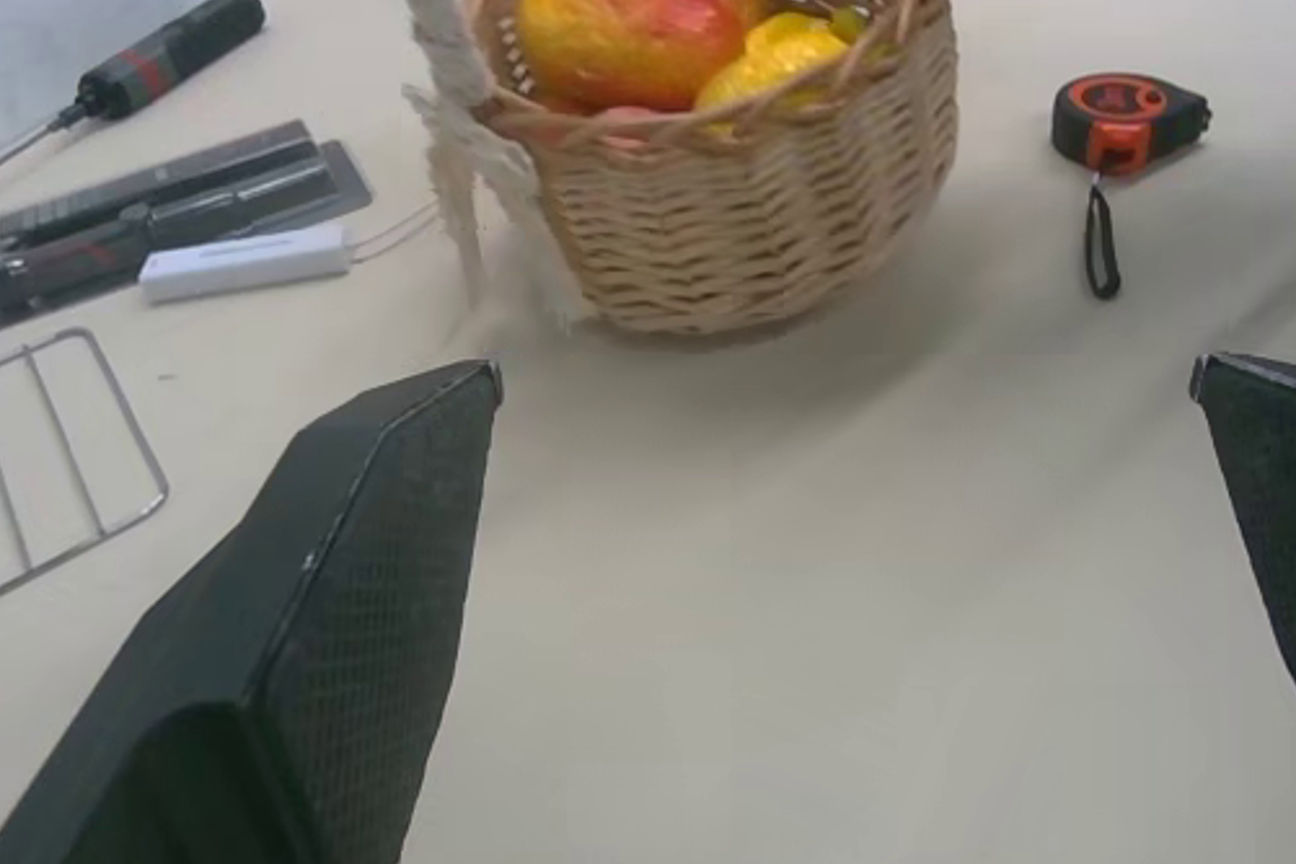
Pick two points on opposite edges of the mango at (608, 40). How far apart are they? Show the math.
Physical size ≈ 9.0 cm
Opposite edges: (522, 37), (742, 47)
Size in pixels = √((742 - 522)² + (47 - 37)²) = 220 px
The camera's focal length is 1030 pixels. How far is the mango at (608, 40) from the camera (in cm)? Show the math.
Distance from the camera = focal length · physical size / size in pixels = 1030 · 9.0 / 220 = 42.1 cm
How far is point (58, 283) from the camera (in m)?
0.499
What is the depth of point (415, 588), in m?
0.076
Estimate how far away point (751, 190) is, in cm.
34.0
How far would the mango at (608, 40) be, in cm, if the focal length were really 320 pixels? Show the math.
Distance from the camera = focal length · physical size / size in pixels = 320 · 9.0 / 220 = 13.1 cm
